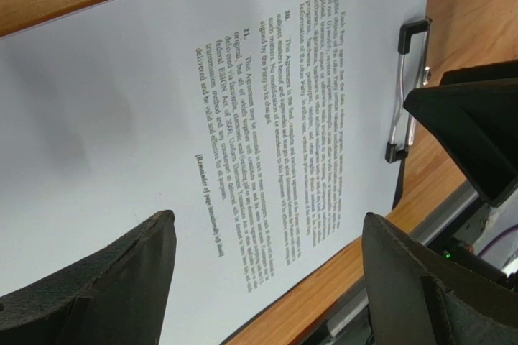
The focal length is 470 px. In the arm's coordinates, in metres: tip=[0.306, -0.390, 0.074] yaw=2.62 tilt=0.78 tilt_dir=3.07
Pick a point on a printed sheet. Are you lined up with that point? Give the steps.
Printed sheet: at (73, 118)
Going straight down, the gripper lands at: (168, 152)
Error right in the image ≈ -0.032 m
Error up in the image ≈ 0.026 m
Image right, in the arm's axes = (cos(yaw), sin(yaw)) = (cos(2.62), sin(2.62)) = (-0.867, 0.498)
Image up, in the arm's axes = (-sin(yaw), cos(yaw)) = (-0.498, -0.867)
Move = error right × image right + error up × image up = -0.032 × (-0.867, 0.498) + 0.026 × (-0.498, -0.867) = (0.015, -0.038) m
Goal = tip + move = (0.306, -0.390) + (0.015, -0.038) = (0.321, -0.428) m
Distance to move = √(0.015² + (-0.038)²) = 0.041 m
Lined up (within 0.02 m)? 0.041 ≥ 0.02, so no
